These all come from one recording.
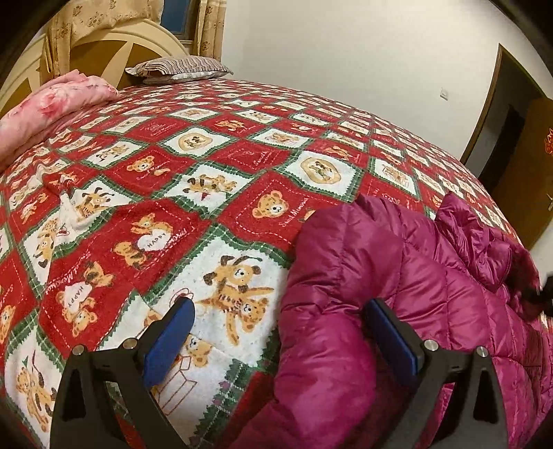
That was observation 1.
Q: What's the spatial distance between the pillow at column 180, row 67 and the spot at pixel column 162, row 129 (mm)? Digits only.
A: 871
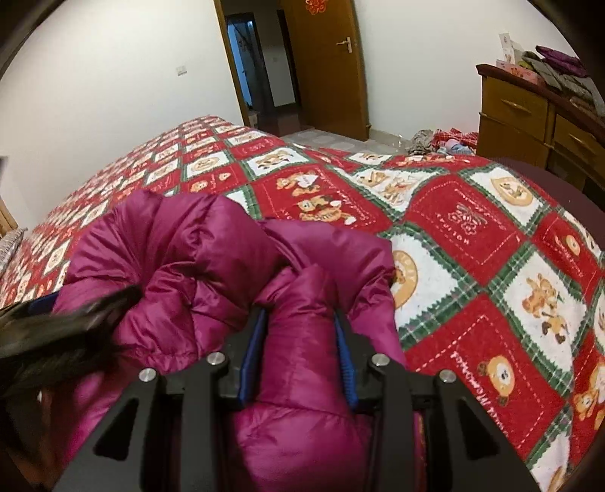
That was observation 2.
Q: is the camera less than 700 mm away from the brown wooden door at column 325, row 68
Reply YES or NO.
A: NO.
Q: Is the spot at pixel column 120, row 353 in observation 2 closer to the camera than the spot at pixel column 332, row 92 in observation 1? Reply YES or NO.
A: YES.
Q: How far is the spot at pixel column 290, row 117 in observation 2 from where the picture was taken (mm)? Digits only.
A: 2982
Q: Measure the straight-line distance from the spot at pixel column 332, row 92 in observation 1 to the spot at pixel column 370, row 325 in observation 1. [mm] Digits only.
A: 1909
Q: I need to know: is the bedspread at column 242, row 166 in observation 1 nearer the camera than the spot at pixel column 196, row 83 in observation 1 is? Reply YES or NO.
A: YES.
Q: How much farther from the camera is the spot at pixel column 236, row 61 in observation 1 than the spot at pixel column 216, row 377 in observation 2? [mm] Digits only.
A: 1353
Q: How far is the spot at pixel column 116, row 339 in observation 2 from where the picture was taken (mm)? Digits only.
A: 106
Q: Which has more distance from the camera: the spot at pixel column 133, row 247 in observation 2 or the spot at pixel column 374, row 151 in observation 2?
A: spot at pixel column 374, row 151 in observation 2
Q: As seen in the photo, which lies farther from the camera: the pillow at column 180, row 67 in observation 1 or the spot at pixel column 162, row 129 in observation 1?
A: pillow at column 180, row 67 in observation 1
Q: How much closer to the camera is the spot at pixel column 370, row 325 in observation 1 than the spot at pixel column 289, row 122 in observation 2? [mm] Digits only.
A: 2671
